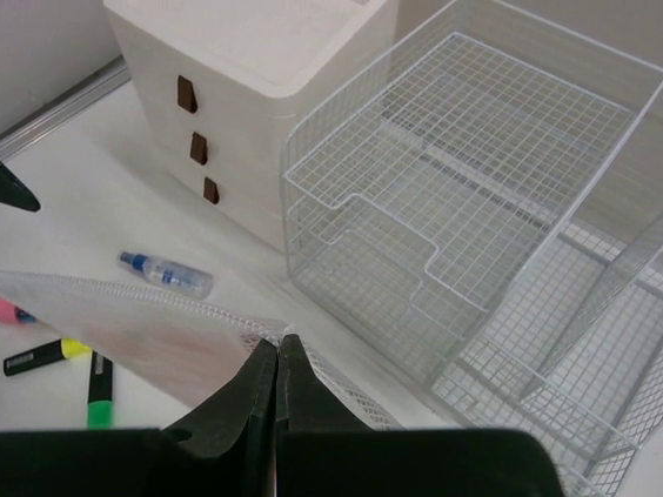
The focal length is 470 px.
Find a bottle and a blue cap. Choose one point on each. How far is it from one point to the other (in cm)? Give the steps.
Bottle: pixel (193, 282), depth ≈ 60.8 cm
Blue cap: pixel (135, 261), depth ≈ 60.6 cm
Gap in the image plane ≈ 8.0 cm
Depth gap = 60.8 - 60.6 = 0.2 cm
Straight-line distance = sqrt(gap in the image plane^2 + depth gap^2) = sqrt(8.0^2 + 0.2^2) = 8.0 cm
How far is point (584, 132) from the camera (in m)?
0.520
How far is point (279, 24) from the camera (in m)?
0.474
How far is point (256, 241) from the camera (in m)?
0.642
